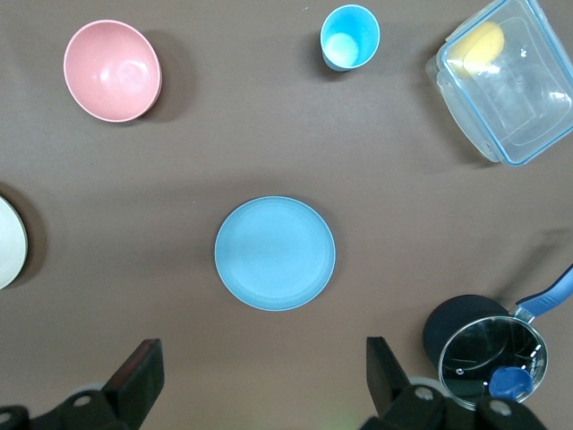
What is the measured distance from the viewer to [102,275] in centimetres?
61.1

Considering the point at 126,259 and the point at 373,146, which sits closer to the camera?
the point at 373,146

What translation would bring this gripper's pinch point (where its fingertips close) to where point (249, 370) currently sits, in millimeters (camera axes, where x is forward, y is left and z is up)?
(485, 63, -230)

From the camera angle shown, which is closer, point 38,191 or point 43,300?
point 38,191

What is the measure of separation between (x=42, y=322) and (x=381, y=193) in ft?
2.146

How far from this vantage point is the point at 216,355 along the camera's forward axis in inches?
25.30

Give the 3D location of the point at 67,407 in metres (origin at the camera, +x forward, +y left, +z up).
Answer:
(0.100, 0.065, -0.056)

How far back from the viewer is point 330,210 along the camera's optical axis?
0.581 meters

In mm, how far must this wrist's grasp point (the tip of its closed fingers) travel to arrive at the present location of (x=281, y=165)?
426

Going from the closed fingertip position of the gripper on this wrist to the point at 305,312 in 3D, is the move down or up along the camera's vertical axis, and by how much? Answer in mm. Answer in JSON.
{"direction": "down", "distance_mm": 112}

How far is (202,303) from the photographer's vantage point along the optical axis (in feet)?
2.034

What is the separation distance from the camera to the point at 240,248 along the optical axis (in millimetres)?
591

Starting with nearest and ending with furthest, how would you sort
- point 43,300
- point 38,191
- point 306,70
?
point 306,70 < point 38,191 < point 43,300

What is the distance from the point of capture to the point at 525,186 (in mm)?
567

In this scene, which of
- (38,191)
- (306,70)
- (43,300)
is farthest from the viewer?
(43,300)

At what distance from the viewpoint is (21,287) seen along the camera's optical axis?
0.616 m

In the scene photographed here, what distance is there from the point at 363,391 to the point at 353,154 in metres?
0.447

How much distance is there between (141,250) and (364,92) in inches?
17.90

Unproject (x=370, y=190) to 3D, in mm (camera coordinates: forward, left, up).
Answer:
(572, -134, 43)

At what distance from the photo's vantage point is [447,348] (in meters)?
0.538

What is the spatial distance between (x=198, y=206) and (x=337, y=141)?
0.828 feet

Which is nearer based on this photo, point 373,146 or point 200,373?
point 373,146

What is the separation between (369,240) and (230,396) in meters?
0.400

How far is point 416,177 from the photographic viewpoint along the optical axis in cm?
56.7

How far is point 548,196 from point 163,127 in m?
0.642

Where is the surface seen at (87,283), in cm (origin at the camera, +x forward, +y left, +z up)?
(61.5, 36.0, -12.0)

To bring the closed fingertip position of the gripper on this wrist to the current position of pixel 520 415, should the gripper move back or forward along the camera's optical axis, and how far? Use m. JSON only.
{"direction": "back", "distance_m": 0.072}
